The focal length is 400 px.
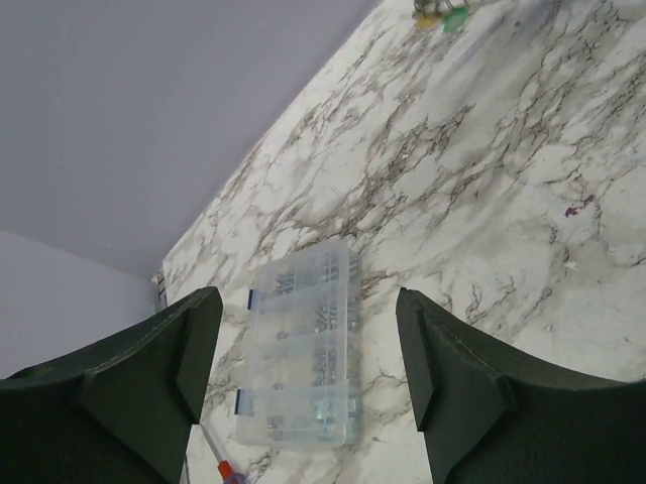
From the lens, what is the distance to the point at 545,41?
1.304 feet

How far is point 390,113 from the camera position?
1.677 ft

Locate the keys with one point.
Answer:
[453, 17]

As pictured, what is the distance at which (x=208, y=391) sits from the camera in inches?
20.94

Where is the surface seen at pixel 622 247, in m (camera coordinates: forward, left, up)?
(0.285, -0.216, 0.000)

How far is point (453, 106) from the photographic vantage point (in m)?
0.445

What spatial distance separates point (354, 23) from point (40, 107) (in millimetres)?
501

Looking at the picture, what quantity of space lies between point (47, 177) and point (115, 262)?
20.3 cm

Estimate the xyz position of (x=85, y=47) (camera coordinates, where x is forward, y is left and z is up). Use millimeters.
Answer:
(543, 335, 277)

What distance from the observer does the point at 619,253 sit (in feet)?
0.934

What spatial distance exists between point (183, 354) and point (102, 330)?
2.083ft

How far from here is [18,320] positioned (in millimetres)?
554

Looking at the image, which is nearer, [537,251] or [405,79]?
[537,251]

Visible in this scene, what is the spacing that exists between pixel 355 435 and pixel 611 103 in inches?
14.43

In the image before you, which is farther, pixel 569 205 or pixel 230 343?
pixel 230 343

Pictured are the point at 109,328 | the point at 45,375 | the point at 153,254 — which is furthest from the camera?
the point at 153,254

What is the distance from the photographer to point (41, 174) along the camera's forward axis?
2.047 feet

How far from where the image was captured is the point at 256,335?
48.6cm
